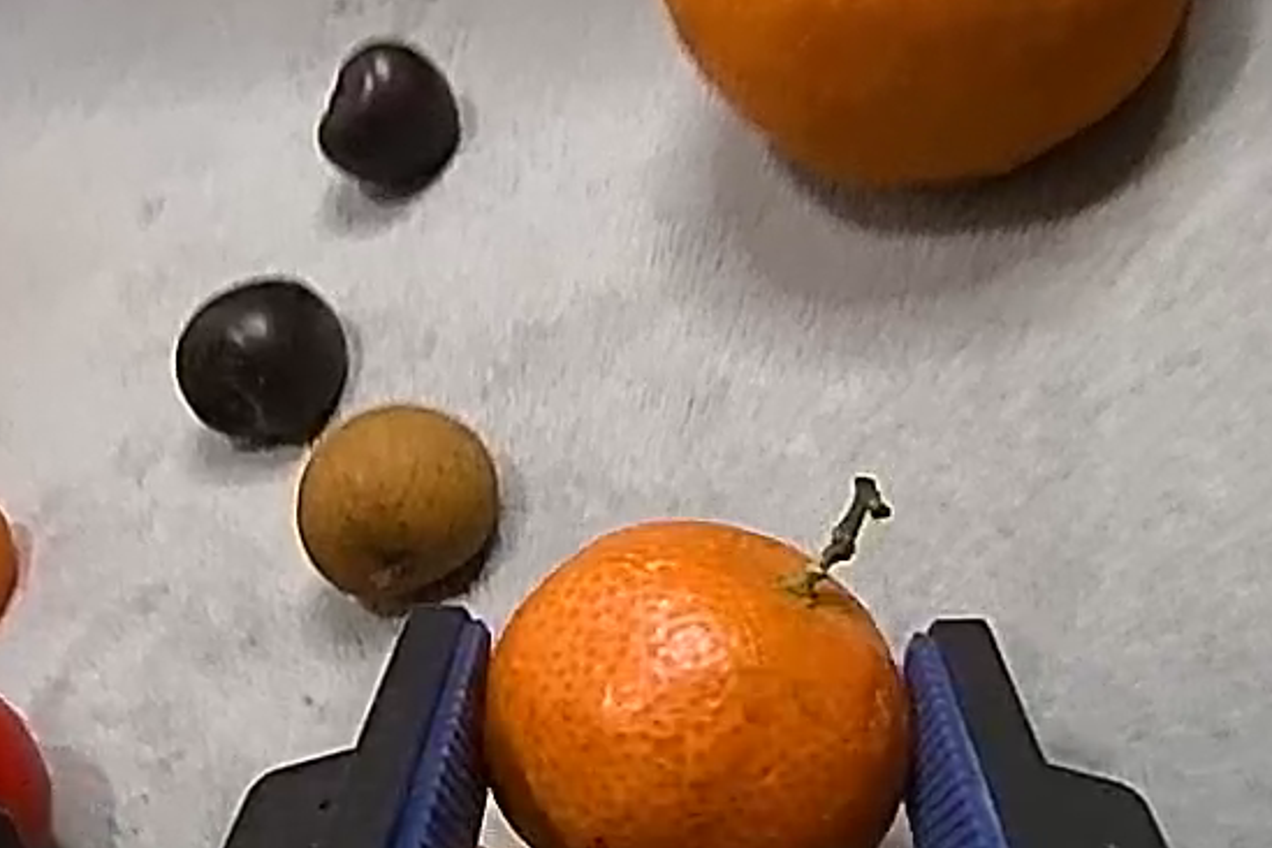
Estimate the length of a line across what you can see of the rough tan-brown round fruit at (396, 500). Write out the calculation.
Real span ≈ 2.8 cm
Endpoints: (303, 547), (490, 454)
Apparent span = √((490 − 303)² + (547 − 454)²) = 209 px
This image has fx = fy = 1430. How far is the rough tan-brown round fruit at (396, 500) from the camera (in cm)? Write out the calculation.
Depth = focal length × real span ÷ apparent span = 1430 × 2.8 ÷ 209 = 19.2 cm
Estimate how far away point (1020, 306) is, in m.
0.175
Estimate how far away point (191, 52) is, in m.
0.313
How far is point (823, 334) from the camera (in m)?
0.187
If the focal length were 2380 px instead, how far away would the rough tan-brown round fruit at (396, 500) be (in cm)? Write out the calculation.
Depth = focal length × real span ÷ apparent span = 2380 × 2.8 ÷ 209 = 31.9 cm
